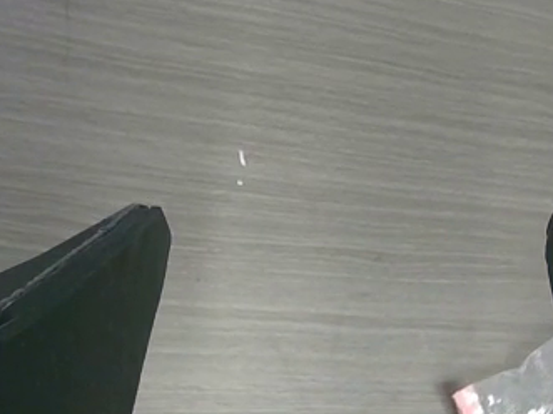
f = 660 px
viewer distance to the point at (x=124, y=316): 131 millimeters
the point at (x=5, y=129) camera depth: 435 millimeters
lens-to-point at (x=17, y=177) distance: 434 millimeters
